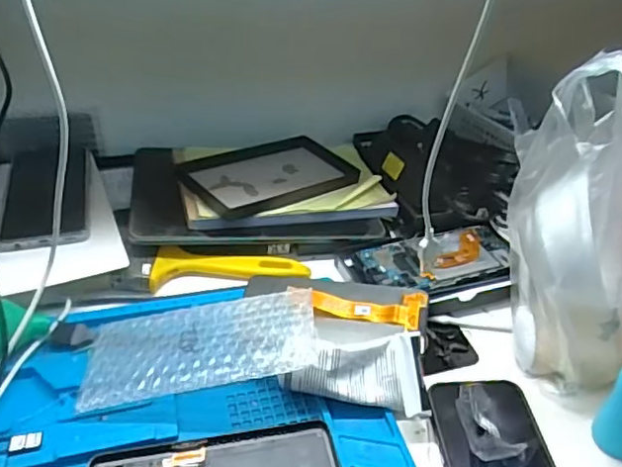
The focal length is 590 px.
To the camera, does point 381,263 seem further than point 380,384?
Yes

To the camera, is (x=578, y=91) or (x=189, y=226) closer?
(x=578, y=91)

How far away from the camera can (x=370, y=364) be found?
0.442m

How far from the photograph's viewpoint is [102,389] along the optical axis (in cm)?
41.6

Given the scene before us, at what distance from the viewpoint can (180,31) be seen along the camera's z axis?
2.208ft

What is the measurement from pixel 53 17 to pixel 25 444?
1.342 feet

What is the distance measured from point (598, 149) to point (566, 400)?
195mm

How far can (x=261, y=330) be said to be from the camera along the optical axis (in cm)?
43.6

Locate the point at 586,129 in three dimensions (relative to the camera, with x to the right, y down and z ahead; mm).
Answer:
(217, -82, 460)

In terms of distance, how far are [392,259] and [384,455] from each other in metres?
0.200

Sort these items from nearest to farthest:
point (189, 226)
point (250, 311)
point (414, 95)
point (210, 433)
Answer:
point (210, 433) < point (250, 311) < point (189, 226) < point (414, 95)

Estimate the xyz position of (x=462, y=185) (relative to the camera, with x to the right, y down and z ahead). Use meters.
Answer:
(0.168, -0.053, 0.648)

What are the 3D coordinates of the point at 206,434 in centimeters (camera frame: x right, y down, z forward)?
(-7.4, 14.2, 41.2)

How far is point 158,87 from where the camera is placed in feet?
2.242

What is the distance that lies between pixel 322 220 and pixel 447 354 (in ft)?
0.586

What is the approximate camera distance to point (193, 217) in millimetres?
540

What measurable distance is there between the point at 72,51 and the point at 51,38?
0.026 m

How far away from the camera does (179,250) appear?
1.833 ft

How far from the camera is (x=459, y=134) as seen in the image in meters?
0.696

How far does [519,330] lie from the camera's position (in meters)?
0.487

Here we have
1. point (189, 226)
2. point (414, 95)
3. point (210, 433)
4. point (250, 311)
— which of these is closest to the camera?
point (210, 433)

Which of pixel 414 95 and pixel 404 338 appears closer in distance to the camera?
pixel 404 338

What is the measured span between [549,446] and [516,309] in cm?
12.1
